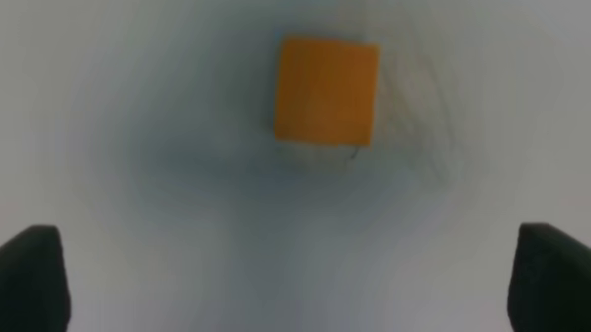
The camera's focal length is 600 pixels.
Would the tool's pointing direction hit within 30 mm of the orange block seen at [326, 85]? yep
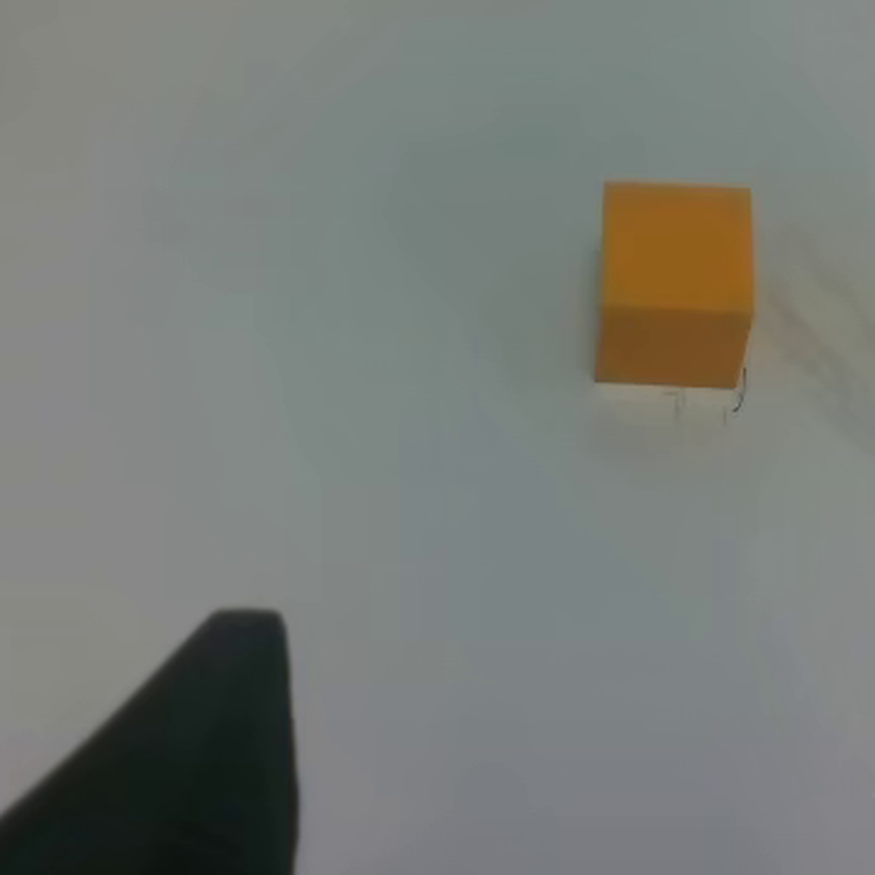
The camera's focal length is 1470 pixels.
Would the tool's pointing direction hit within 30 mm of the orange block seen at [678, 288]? nope
